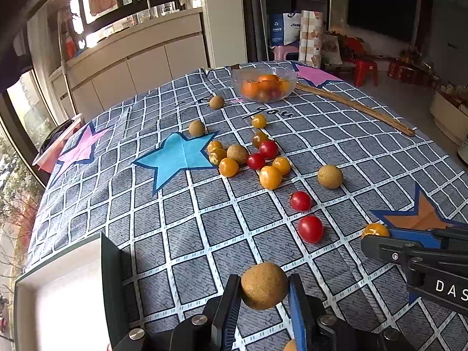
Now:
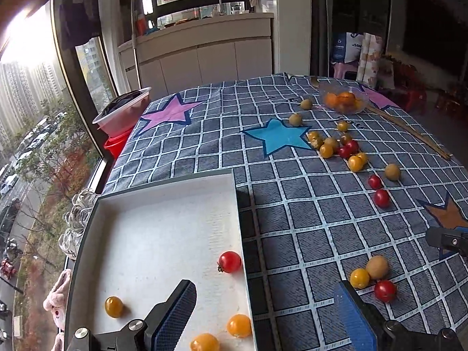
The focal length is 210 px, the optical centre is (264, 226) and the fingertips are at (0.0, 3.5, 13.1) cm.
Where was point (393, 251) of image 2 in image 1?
[331, 314]
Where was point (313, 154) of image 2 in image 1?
[213, 175]
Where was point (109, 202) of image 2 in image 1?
[26, 282]
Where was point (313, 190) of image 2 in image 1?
[206, 236]
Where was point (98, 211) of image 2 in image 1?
[20, 294]
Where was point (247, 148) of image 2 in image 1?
[136, 185]
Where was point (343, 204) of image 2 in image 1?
[251, 251]
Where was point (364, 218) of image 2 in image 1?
[284, 267]
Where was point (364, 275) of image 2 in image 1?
out of view
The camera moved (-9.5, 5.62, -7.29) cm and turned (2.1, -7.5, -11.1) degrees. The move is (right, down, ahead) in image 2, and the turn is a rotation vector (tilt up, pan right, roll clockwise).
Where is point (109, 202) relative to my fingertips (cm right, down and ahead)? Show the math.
Same point in image 1: (26, 282)
Lens distortion: too large to triangulate
Depth ≈ 24.1 cm
Right of the camera ≈ -22.5 cm
Down from the camera ≈ -3.4 cm
Offset = (right, down, depth) - fingertips = (-22.5, -3.4, 24.1) - (0.0, 3.5, 13.1) = (-22.5, -6.9, 11.0) cm
Between the fingers? no
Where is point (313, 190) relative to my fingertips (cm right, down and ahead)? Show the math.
Same point in image 1: (206, 236)
Lens distortion: small
Without the rotation = (206, 236) rotated by (-2.1, 7.5, 11.1) degrees = (233, 235)
Disparity in x = 233 - 313 = -80 px
Pixels from centre = 233 - 264 = -31 px
Depth = (focal length · move right - pixels from centre · move ahead) / disparity = (210 · (-9.5) - (-31) · (-7.29)) / (-80) = (-1995 - 225.99) / (-80) = -2220.99 / (-80) = 27.8 cm
Right of the camera = (x - centre x) · depth / focal length = (313 - 264) · 27.8 / 210 = 6.5 cm
Down from the camera = (y - centre y) · depth / focal length = (190 - 226) · 27.8 / 210 = -4.8 cm
Offset = (right, down, depth) - fingertips = (6.5, -4.8, 27.8) - (0.0, 3.5, 13.1) = (6.5, -8.3, 14.7) cm
Between the fingers? no
